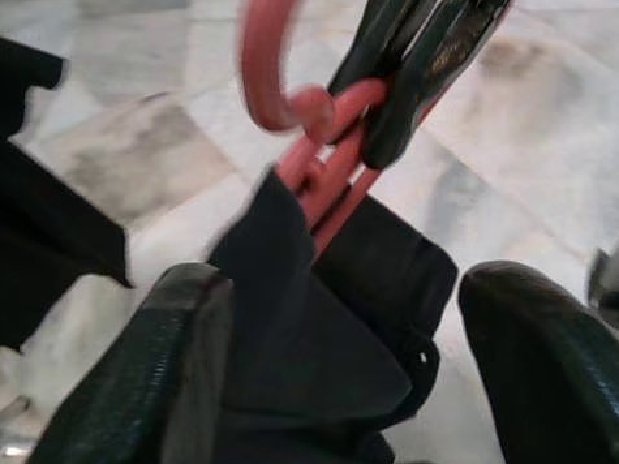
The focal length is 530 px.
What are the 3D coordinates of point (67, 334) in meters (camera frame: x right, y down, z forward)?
(-0.481, 0.205, 1.032)

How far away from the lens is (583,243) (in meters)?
0.86

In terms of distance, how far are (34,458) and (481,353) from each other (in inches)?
2.87

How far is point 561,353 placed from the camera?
0.07m

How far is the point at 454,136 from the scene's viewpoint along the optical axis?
0.98 metres

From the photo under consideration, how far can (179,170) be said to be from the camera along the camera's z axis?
1.09m

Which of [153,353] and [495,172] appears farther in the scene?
[495,172]

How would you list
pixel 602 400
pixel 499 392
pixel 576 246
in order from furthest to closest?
pixel 576 246 > pixel 499 392 > pixel 602 400

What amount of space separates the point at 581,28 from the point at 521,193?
0.37m

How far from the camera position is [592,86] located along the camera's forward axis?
0.96 meters

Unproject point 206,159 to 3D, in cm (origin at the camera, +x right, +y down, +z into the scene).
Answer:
(-21.0, -14.4, 108.4)

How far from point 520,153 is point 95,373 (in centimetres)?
97.3

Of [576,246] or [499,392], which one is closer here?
[499,392]

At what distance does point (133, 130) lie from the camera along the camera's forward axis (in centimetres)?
116.0

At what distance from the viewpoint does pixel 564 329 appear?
0.07 m

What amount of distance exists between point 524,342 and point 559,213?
89.8cm

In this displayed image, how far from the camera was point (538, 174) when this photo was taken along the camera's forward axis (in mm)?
916
